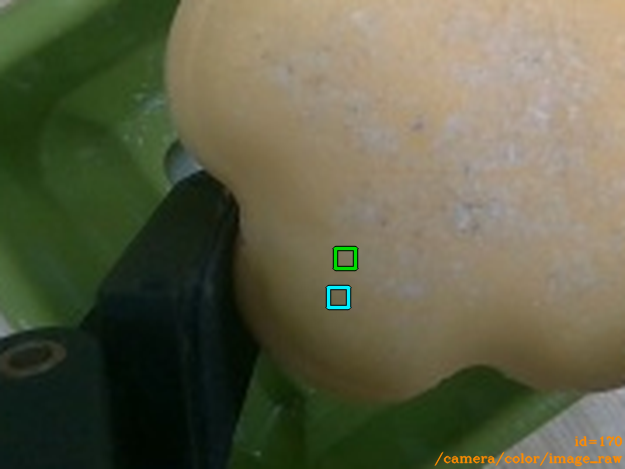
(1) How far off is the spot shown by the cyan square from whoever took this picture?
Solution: ~2.6 inches
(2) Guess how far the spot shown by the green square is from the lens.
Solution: ~2.6 inches
